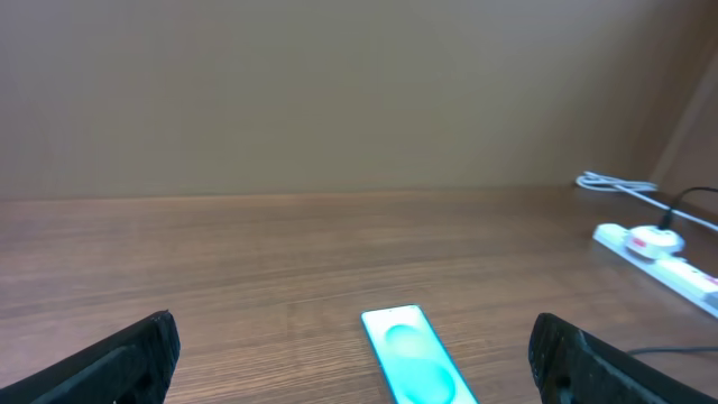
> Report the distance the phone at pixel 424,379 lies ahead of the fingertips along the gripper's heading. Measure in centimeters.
15.0 cm
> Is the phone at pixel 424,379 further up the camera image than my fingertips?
no
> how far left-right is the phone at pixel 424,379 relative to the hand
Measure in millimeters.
right by 58 mm
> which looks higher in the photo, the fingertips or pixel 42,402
the fingertips
